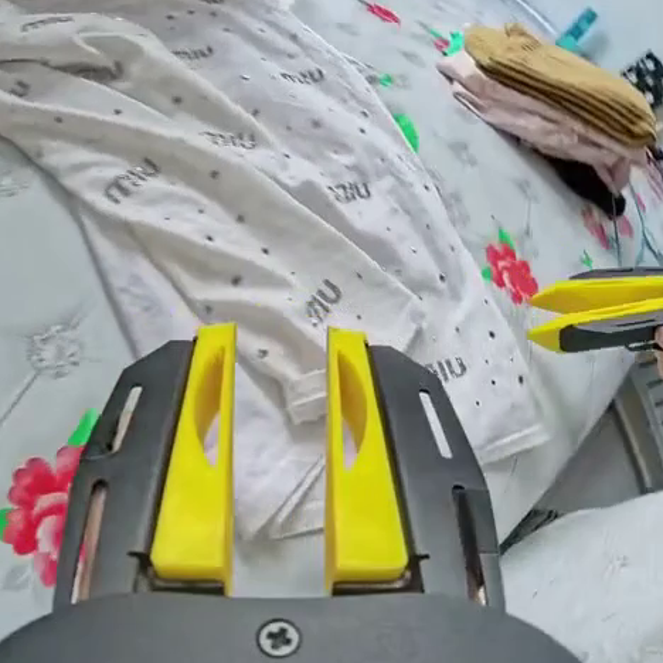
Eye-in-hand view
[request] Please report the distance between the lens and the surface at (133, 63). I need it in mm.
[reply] 321
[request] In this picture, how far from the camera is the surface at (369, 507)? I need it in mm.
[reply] 73
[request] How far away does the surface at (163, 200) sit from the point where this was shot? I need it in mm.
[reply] 294
